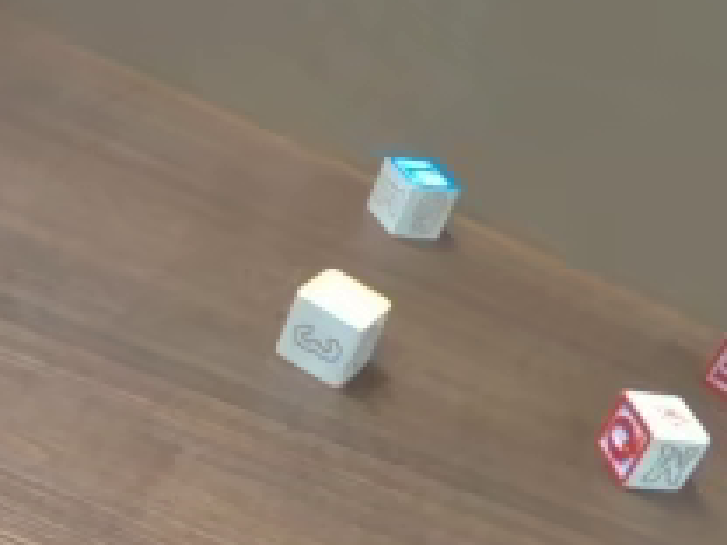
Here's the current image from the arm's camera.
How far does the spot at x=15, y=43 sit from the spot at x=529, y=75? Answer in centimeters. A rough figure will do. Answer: 26 centimeters
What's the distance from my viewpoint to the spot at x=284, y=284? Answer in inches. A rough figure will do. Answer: 20 inches
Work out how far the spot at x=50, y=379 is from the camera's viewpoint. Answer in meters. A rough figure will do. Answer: 0.39 meters
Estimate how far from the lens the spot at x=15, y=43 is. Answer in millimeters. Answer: 616 millimeters
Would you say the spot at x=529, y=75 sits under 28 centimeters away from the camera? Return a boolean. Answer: False
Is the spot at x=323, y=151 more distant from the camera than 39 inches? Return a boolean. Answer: False
